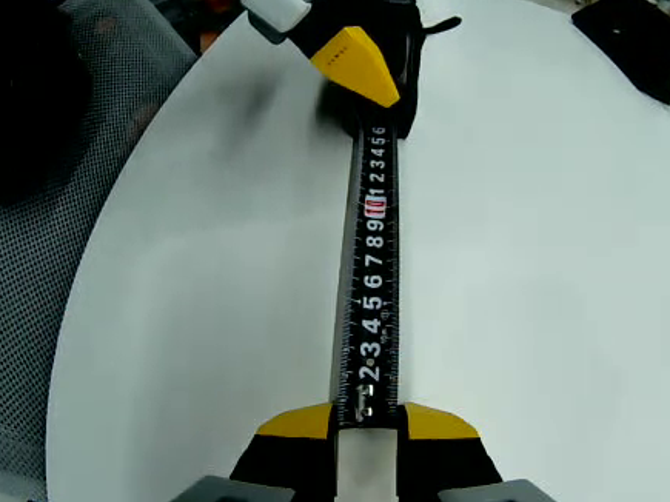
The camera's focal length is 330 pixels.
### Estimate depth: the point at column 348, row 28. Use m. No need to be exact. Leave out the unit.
0.14

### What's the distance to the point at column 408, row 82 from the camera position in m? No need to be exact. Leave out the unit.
0.17

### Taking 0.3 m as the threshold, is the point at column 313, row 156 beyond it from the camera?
no

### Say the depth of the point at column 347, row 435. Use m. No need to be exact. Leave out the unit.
0.12

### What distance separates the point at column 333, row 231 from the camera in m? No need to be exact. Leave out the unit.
0.17

